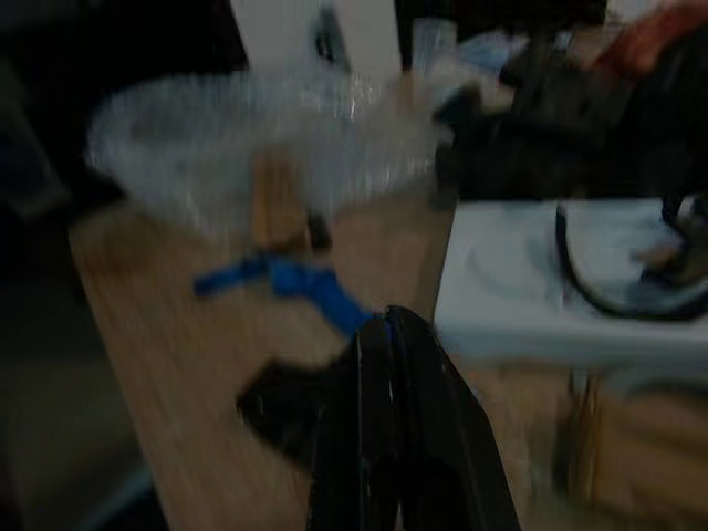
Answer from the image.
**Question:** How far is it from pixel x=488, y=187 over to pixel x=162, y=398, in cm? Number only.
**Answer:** 23.0

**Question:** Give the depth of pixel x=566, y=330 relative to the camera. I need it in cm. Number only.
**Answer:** 20.0

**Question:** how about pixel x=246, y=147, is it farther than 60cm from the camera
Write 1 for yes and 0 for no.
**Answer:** 0

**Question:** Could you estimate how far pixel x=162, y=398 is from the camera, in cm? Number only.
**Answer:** 23.7

